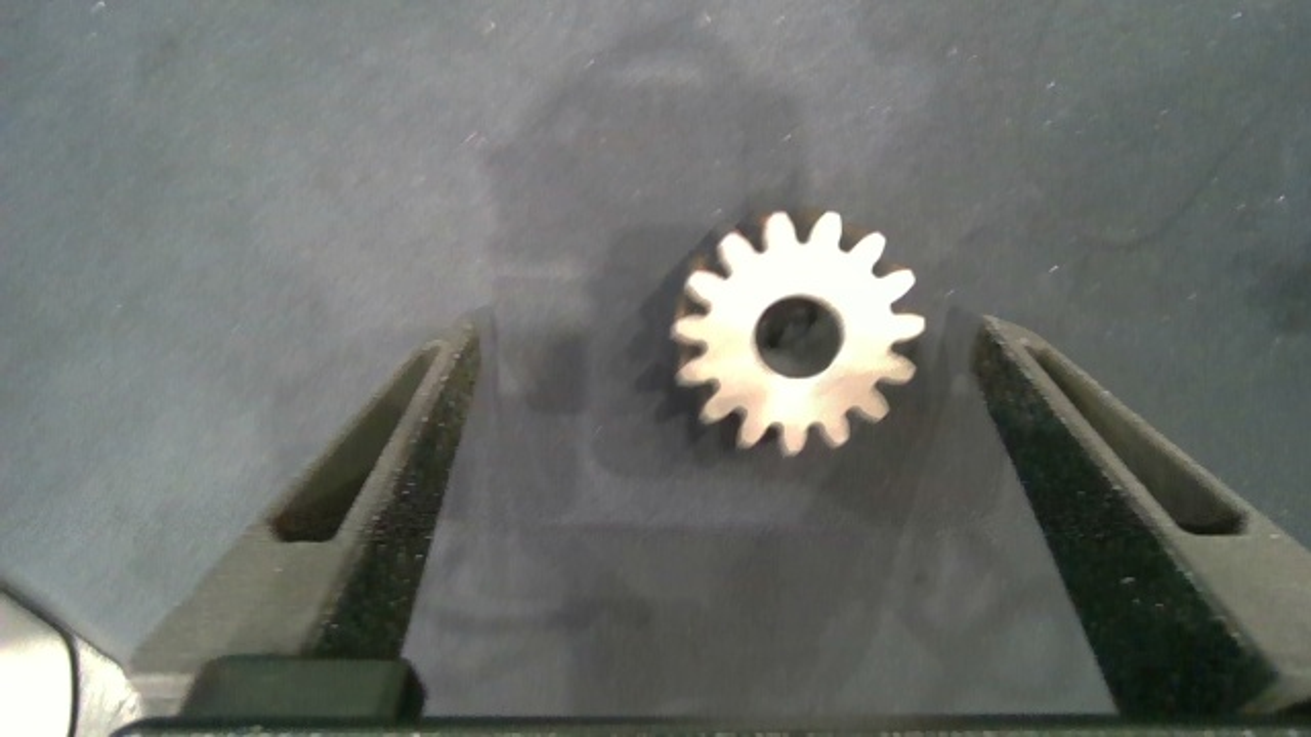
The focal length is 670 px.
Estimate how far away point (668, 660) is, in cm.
16.2
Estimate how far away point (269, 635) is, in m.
0.066
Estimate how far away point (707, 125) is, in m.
0.124
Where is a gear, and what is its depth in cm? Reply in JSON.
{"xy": [816, 273], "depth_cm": 10.9}
